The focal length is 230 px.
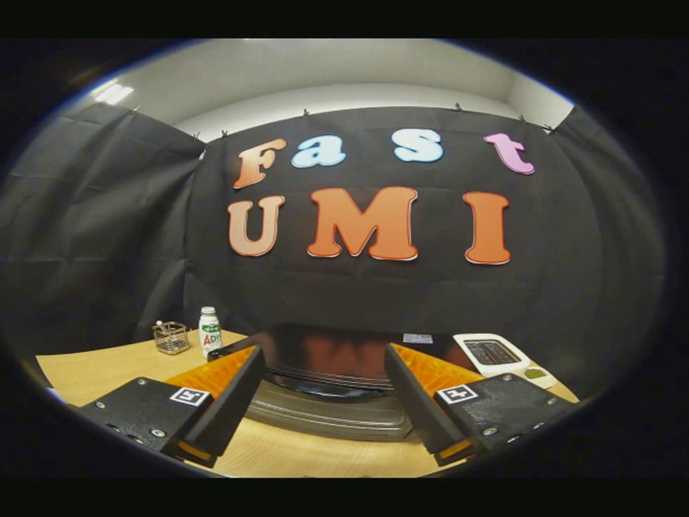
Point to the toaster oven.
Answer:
[326, 388]

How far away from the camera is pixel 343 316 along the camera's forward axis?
2.793ft

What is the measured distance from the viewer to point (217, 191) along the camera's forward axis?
3.420 ft

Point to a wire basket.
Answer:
[171, 337]

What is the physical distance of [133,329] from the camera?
738 millimetres

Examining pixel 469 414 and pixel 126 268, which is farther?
pixel 126 268

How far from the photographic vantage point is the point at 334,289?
86.4 cm

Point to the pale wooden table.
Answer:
(97, 374)

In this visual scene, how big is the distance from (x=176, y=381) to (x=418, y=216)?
0.829m

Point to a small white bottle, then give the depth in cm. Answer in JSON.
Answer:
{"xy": [209, 330], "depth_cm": 54.8}

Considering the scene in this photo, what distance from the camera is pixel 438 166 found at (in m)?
0.778

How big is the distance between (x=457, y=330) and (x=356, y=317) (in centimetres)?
38.1

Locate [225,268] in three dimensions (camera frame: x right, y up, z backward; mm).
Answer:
(-564, -53, -1017)

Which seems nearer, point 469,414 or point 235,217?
point 469,414

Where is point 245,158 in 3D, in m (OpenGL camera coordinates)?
(-0.483, 0.587, -1.008)

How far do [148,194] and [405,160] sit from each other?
120.9 cm

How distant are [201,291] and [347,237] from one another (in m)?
0.822

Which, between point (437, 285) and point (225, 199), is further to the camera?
point (225, 199)

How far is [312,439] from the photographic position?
0.250 m

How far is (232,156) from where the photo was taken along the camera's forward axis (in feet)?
3.403

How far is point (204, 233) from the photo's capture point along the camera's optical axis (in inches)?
41.61
